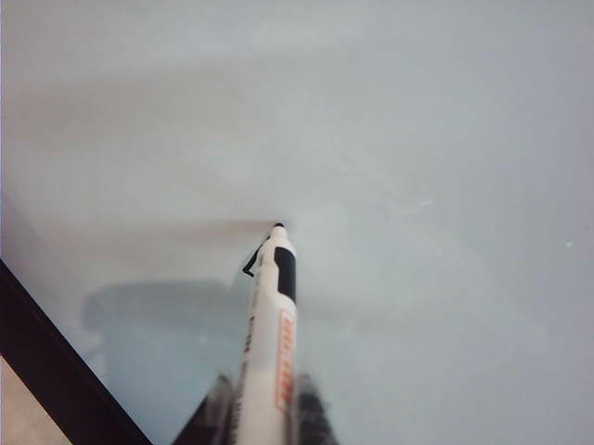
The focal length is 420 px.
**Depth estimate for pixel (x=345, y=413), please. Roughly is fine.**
approx. 21 centimeters

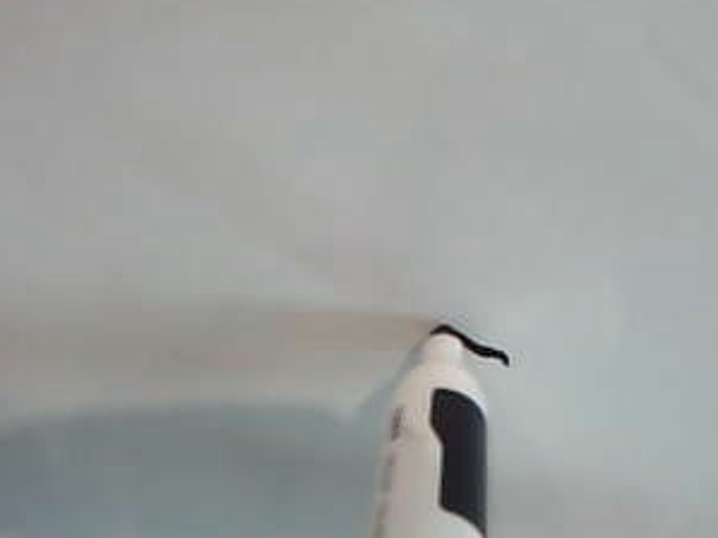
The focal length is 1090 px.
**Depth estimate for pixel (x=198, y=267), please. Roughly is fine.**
approx. 24 centimeters

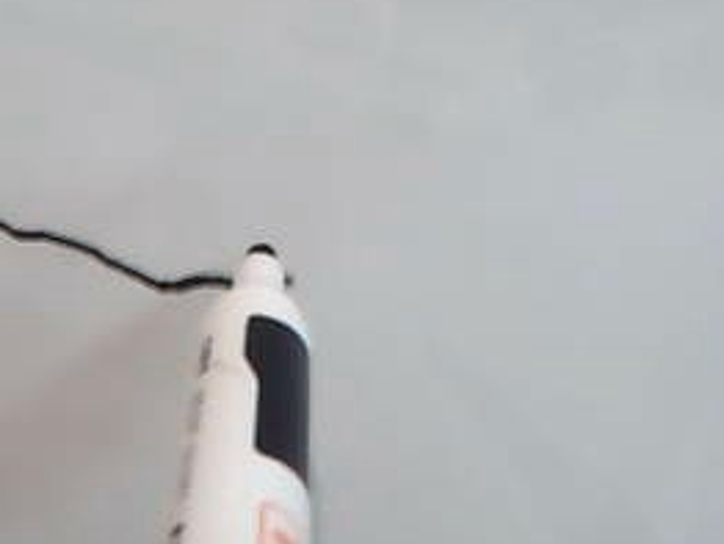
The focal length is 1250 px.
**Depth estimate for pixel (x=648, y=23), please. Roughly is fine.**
approx. 17 centimeters

